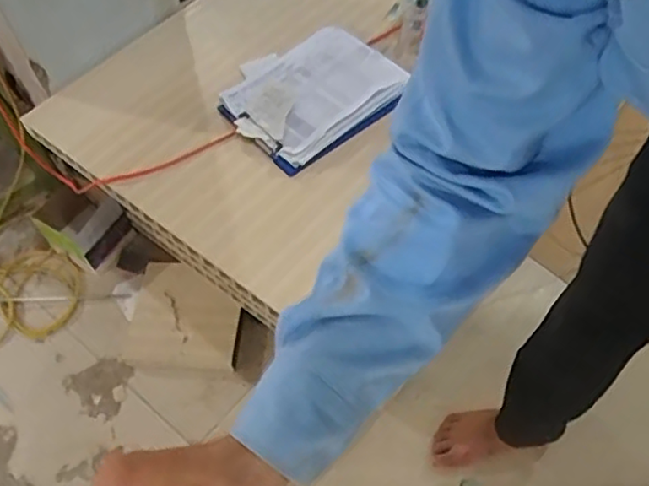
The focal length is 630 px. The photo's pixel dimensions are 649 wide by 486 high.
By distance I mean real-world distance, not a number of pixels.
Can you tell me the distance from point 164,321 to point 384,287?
102.3 cm

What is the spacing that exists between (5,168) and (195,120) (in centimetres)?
86.7

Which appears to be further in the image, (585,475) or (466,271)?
(585,475)

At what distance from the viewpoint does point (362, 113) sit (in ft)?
3.716

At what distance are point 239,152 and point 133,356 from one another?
1.649 feet

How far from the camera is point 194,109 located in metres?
1.197

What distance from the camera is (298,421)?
1.195ft

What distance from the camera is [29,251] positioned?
148.3cm

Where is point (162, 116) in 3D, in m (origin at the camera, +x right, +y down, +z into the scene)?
(-0.308, -0.240, 1.202)

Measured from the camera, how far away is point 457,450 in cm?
114.8

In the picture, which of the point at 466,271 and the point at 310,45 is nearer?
the point at 466,271

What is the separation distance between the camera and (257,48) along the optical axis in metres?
1.298

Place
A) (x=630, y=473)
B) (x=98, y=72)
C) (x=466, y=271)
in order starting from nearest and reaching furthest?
(x=466, y=271) → (x=630, y=473) → (x=98, y=72)

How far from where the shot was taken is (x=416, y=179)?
411 mm

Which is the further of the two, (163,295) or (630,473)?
(163,295)

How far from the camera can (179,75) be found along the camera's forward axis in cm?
128.6

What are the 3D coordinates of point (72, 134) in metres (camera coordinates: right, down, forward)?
(-0.483, -0.208, 1.210)

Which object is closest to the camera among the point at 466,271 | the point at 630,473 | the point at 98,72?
the point at 466,271

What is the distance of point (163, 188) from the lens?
109.3cm

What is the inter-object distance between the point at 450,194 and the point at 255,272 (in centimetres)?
60.3

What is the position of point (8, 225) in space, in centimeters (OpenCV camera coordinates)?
(-75.3, -4.1, 150.9)

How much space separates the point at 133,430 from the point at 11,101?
2.497 ft

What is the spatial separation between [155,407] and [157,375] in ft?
0.210
